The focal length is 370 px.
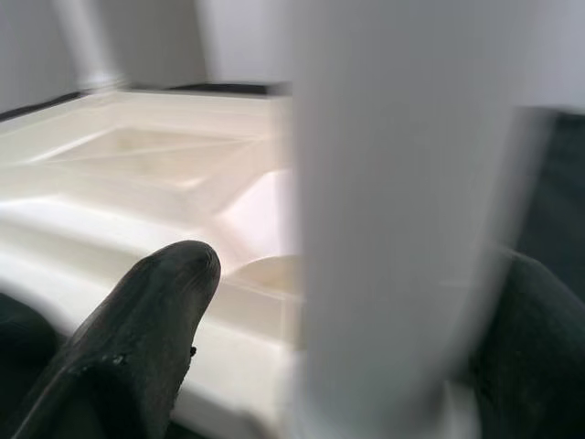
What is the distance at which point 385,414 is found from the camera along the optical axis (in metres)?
0.07

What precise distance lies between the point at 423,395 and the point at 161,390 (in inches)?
1.89

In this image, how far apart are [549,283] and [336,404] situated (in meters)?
0.04

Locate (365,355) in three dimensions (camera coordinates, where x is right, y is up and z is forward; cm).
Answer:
(1.3, -2.4, 6.4)

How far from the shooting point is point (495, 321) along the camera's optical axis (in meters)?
0.07

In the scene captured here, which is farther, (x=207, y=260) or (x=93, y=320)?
(x=207, y=260)

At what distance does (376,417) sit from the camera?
2.77 inches

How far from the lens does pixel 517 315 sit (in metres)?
0.07

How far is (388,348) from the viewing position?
63mm

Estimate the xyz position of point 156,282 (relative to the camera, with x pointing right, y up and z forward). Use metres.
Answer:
(-0.026, -0.013, 0.070)

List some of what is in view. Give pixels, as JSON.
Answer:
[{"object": "white tube", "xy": [392, 211]}]

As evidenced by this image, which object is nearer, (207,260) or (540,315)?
(540,315)

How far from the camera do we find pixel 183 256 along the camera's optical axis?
8.1 cm

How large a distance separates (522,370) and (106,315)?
0.07m

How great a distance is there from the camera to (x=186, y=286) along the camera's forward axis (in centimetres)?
7.6

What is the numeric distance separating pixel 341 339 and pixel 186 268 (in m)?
0.04

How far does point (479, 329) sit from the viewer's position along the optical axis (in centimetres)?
6.9
